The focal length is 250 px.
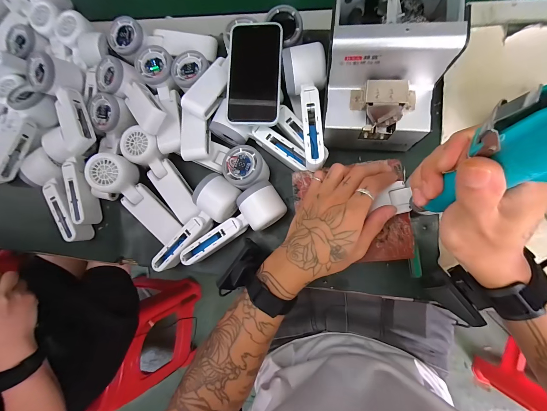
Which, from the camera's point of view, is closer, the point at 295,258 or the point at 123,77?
the point at 295,258

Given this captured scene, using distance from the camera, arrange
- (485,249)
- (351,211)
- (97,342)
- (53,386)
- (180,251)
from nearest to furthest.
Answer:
1. (485,249)
2. (351,211)
3. (180,251)
4. (53,386)
5. (97,342)

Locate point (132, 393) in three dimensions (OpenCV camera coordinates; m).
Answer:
(-0.428, 0.572, 0.752)

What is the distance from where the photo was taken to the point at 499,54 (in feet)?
1.170

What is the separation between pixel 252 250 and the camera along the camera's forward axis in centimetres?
31.6

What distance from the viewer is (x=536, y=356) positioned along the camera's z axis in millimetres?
230

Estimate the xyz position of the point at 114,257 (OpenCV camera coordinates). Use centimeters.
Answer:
(-26.1, 8.5, 40.5)

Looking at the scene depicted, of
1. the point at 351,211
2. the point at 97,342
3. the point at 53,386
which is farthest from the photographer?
the point at 97,342

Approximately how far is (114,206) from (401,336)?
557 mm

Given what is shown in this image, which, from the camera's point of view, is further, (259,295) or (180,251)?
(180,251)

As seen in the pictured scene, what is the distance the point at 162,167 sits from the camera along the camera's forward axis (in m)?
0.381

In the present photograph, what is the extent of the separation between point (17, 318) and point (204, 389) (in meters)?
0.321

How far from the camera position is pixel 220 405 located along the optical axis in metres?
0.282

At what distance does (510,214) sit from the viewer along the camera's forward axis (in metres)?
0.173

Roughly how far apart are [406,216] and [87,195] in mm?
480

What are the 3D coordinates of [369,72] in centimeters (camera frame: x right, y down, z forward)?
(11.5, -16.0, 29.7)

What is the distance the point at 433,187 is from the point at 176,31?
0.448 meters

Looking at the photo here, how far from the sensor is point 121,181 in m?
0.355

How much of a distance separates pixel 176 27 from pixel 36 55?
0.211 meters

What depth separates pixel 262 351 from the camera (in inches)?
11.73

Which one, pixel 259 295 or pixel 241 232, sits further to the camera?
pixel 241 232

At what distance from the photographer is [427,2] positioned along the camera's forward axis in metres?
0.277

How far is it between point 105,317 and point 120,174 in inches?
14.80
